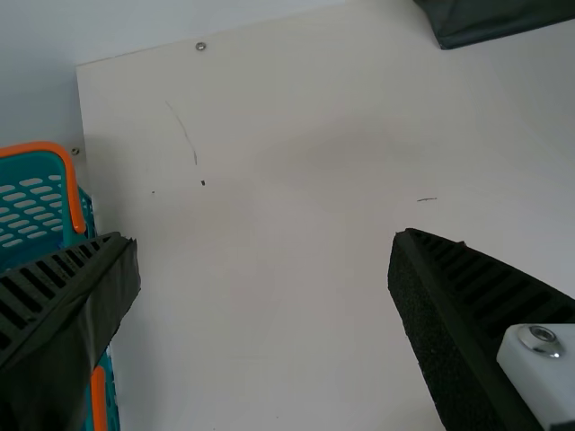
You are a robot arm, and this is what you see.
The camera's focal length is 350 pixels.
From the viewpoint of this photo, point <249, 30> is 49.4 centimetres away.
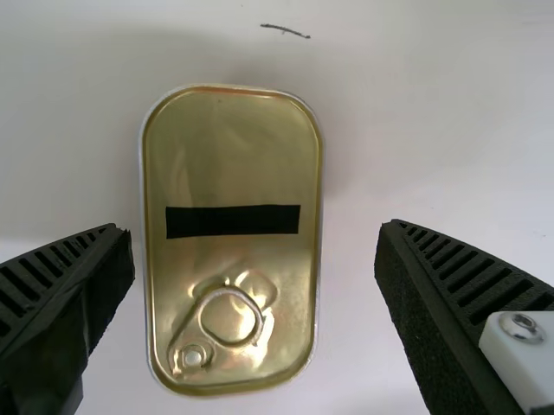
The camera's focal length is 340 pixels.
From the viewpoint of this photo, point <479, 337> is 6.8 centimetres away.
